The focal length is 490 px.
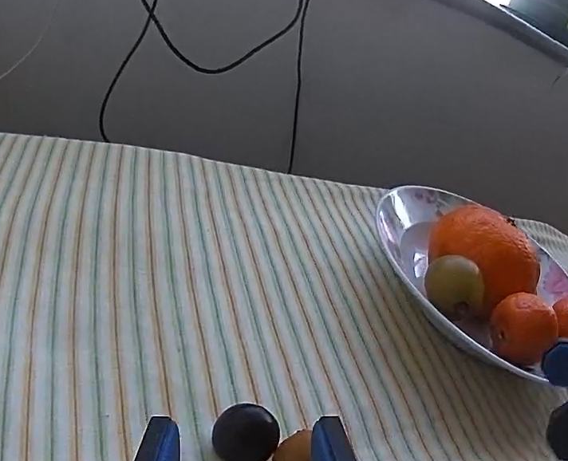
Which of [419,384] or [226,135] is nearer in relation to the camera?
[419,384]

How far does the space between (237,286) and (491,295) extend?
5.56 inches

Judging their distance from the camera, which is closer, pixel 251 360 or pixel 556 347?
pixel 556 347

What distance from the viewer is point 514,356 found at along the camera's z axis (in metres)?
0.230

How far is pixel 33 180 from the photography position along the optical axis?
0.867 feet

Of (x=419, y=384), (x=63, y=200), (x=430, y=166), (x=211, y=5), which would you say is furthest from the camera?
(x=430, y=166)

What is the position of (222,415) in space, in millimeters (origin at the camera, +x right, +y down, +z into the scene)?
(-22, 67, 168)

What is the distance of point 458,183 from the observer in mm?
671

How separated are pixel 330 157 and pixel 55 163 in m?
0.380

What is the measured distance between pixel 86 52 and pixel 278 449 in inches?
17.31

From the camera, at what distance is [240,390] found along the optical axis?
0.195 metres

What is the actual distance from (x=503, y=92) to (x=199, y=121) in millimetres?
396

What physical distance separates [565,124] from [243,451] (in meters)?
0.700

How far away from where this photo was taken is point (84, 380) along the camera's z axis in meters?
0.173

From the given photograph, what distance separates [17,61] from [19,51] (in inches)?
0.46

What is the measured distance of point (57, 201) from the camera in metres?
0.254

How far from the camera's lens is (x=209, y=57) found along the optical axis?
492 mm

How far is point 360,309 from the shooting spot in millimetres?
265

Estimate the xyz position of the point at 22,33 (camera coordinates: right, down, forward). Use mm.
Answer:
(-255, -209, 420)

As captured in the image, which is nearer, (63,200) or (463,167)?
(63,200)

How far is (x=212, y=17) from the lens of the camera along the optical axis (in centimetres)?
46.5

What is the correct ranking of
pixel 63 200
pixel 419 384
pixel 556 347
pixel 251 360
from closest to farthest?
pixel 556 347 < pixel 251 360 < pixel 419 384 < pixel 63 200

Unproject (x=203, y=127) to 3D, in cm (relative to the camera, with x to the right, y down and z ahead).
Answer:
(-8.8, -11.7, 53.8)
